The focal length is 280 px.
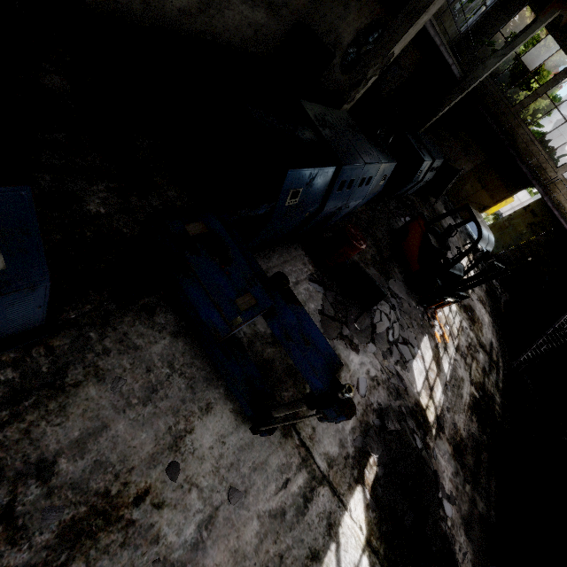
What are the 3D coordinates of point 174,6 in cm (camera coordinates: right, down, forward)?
(-240, -608, 623)

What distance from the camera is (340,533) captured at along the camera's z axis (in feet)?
12.6

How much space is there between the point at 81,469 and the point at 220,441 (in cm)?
138

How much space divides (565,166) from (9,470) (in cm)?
2292

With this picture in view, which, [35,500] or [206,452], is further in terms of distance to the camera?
[206,452]

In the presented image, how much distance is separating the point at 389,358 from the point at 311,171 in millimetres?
4470

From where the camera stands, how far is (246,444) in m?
3.61

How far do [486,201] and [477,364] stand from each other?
13162 millimetres

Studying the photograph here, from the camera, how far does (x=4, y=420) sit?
244 cm

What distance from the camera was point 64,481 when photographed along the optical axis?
249 centimetres

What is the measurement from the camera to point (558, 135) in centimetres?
4950

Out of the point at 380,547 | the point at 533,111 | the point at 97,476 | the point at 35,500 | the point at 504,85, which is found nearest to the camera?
the point at 35,500

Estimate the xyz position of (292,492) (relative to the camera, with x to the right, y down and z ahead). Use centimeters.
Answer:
(12, 273, 370)

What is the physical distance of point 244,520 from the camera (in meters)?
3.22

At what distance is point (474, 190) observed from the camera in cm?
1803

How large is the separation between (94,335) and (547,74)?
97.0 feet

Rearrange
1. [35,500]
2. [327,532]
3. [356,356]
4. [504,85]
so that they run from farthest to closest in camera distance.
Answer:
[504,85] → [356,356] → [327,532] → [35,500]

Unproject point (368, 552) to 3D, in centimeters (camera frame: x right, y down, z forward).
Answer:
(119, 377, 398)

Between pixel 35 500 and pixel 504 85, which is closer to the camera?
pixel 35 500

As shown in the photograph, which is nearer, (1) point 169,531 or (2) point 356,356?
(1) point 169,531

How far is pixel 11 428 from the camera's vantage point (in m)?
2.45

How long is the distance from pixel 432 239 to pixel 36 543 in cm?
991

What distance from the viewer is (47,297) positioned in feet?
7.84
